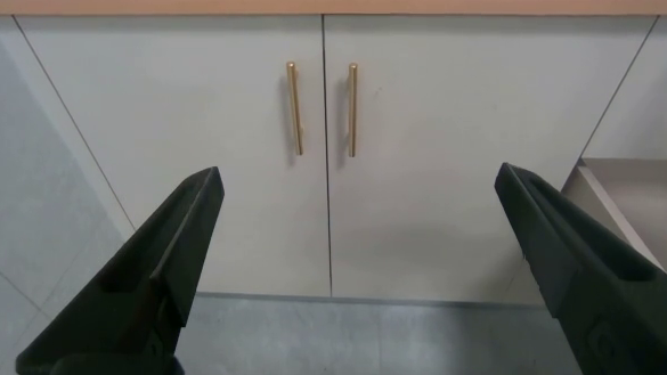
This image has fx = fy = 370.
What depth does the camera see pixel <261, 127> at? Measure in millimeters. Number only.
491

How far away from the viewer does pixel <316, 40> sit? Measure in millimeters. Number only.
414

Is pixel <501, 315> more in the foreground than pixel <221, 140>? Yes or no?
no

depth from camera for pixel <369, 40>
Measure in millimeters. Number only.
410

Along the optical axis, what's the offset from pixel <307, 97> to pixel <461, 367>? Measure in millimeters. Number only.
348

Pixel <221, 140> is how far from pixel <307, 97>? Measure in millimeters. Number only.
137

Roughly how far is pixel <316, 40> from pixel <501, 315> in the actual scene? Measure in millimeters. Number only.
792

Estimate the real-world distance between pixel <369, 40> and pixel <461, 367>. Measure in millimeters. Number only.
725

